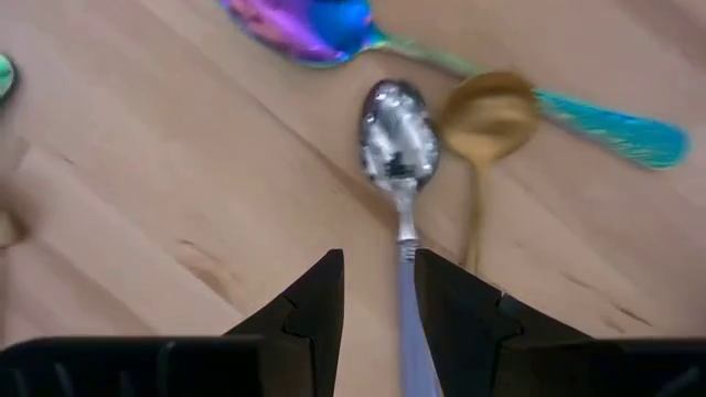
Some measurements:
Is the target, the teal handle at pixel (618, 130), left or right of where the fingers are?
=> Right
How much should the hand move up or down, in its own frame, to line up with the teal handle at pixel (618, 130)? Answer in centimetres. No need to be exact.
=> Up: 3 centimetres
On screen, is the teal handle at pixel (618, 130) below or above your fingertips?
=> Above
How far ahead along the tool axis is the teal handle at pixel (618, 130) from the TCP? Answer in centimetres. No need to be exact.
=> 5 centimetres
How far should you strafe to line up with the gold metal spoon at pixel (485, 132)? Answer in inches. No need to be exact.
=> Right: 2 inches
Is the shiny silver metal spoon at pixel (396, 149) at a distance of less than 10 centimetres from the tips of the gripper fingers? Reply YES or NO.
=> YES
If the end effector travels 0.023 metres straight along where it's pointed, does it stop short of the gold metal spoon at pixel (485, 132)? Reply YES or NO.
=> YES
